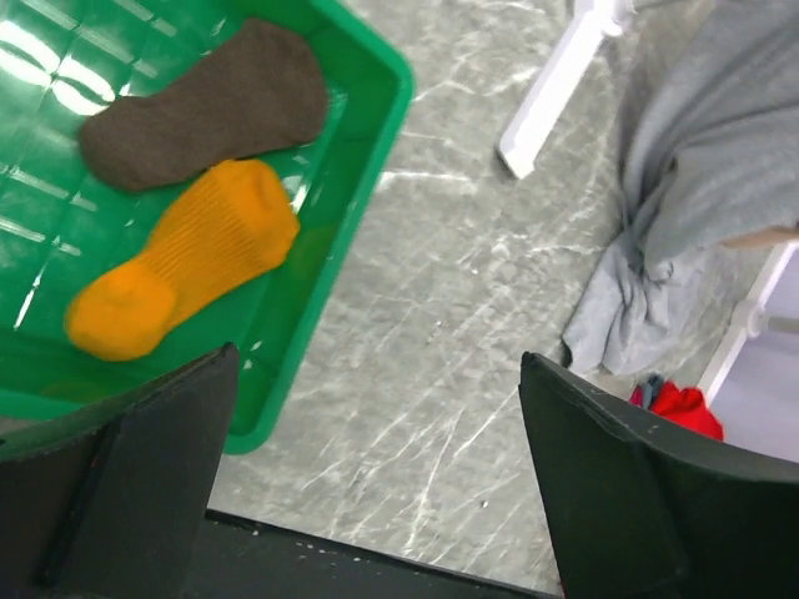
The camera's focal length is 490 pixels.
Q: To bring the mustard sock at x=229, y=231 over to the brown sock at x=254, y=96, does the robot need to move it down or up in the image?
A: Up
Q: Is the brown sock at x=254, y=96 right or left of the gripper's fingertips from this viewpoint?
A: Left
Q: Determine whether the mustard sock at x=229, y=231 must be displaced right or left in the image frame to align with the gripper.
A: Right
